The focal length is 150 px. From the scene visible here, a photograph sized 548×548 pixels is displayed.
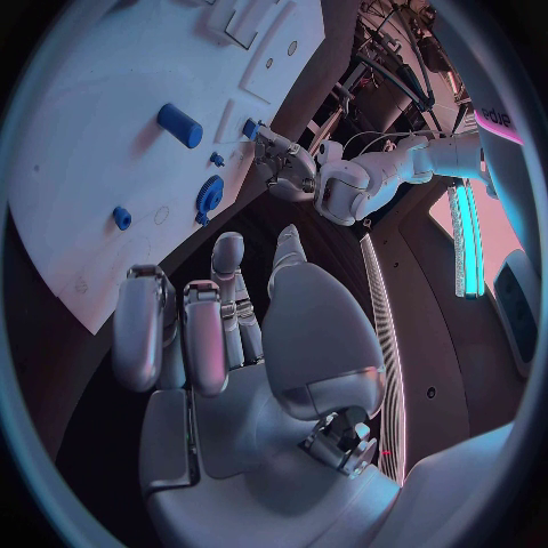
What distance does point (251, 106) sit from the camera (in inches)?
6.82

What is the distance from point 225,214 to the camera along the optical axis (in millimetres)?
437

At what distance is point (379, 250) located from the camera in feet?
6.933

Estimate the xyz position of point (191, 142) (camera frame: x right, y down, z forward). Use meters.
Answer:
(-0.054, -0.073, 0.083)

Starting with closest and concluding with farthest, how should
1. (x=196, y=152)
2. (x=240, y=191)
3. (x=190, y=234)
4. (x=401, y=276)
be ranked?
(x=196, y=152)
(x=190, y=234)
(x=240, y=191)
(x=401, y=276)

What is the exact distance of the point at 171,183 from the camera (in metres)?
0.150

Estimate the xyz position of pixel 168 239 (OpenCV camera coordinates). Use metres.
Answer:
(-0.164, -0.045, 0.215)

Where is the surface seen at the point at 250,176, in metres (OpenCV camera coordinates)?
(-0.056, -0.231, 0.418)

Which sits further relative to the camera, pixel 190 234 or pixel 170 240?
pixel 190 234

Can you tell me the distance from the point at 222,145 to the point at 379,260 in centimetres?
255.1

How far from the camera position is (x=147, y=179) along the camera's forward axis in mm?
111

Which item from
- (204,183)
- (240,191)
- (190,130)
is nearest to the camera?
(190,130)

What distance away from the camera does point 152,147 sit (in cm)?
9.3

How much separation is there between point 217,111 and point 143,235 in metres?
0.151

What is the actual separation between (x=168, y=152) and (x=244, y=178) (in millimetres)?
295

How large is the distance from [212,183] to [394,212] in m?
3.088

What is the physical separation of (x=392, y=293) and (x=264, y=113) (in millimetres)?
2121

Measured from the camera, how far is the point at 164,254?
228 millimetres

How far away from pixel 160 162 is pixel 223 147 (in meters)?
0.115

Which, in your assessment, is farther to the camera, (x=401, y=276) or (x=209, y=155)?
(x=401, y=276)

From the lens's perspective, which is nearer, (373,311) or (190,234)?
(190,234)

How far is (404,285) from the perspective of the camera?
145.2cm

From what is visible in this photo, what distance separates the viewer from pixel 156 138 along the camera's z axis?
9.2cm
